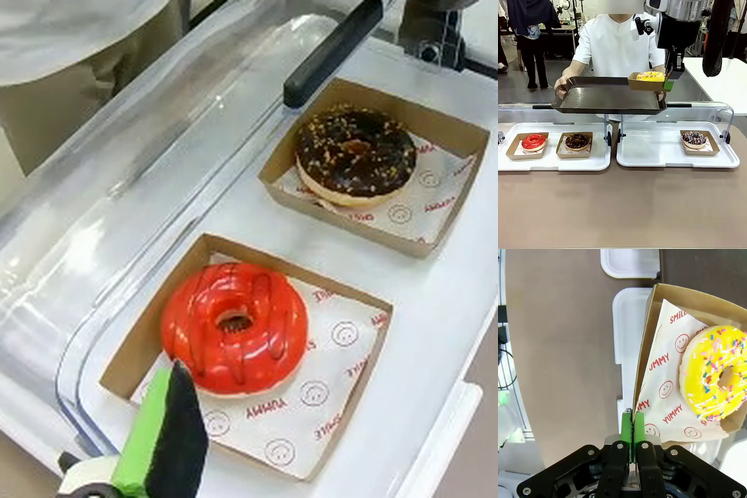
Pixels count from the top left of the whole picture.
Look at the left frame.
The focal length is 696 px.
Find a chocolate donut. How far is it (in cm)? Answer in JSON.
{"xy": [359, 150], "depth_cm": 52.5}
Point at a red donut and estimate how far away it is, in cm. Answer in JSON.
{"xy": [236, 326], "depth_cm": 42.5}
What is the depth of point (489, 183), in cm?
54.2
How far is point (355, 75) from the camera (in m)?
0.60
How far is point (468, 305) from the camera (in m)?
0.47
